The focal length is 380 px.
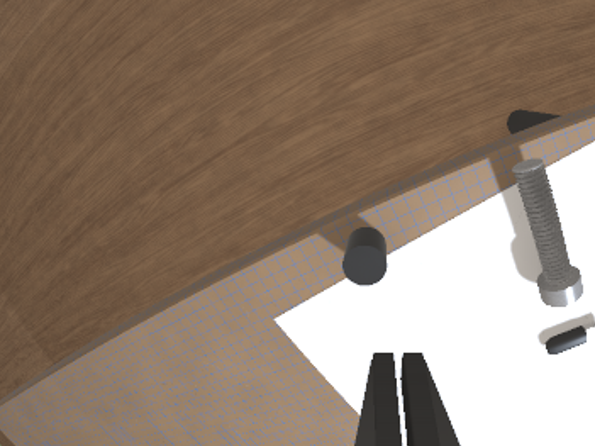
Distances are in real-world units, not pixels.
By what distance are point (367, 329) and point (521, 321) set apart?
11.4cm

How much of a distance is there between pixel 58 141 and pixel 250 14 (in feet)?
2.97

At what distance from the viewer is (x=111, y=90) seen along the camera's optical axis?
4.057 feet

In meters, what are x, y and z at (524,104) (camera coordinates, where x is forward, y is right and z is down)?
(0.984, 0.669, -0.391)

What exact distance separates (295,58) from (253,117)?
225mm

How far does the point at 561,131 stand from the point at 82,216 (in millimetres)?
1632

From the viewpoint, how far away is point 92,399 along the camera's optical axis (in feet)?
1.17

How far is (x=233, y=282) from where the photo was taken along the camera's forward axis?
10.52 inches

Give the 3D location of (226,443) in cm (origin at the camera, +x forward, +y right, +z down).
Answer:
(33.4, -8.0, 21.6)

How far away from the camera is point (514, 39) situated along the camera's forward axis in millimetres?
930

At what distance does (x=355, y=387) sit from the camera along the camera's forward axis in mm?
278

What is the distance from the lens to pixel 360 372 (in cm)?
27.2

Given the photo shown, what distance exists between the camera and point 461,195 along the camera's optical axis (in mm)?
216

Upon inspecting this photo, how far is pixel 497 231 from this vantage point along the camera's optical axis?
0.713 ft
